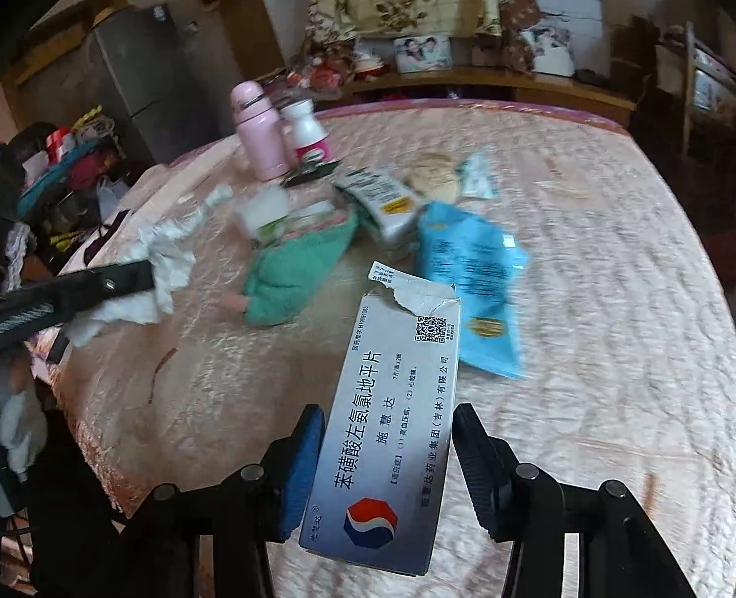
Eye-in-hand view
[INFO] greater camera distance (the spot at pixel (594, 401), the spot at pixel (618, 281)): spot at pixel (618, 281)
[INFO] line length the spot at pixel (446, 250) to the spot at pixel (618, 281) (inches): 5.9
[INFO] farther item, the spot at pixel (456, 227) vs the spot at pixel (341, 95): spot at pixel (341, 95)
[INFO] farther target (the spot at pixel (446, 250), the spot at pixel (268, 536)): spot at pixel (446, 250)
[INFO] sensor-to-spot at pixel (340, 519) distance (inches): 3.2
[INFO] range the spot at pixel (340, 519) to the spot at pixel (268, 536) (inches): 1.2
